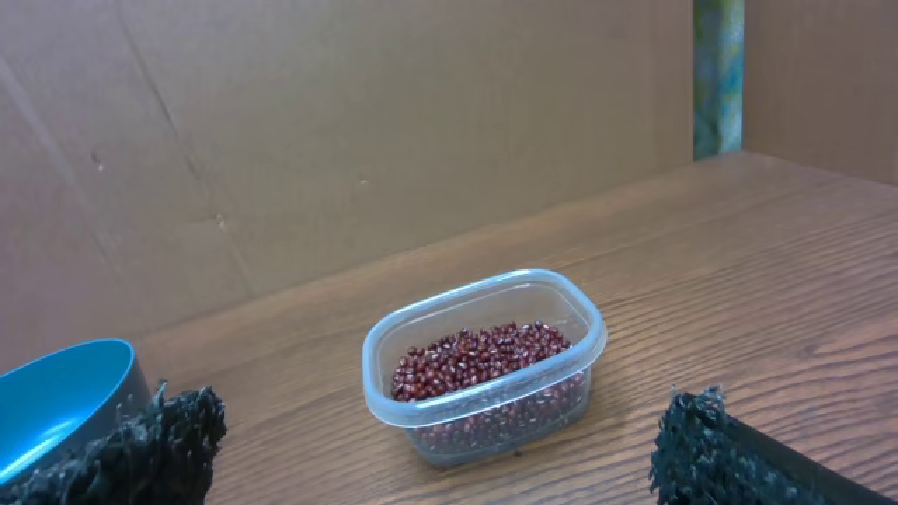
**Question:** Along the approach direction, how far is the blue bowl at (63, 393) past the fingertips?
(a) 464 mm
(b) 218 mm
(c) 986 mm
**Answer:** (b)

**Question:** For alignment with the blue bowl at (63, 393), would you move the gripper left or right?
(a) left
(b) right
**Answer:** (a)

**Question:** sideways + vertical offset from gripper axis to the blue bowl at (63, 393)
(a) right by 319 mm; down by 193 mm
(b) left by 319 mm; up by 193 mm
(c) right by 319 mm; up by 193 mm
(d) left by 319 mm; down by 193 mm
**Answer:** (d)

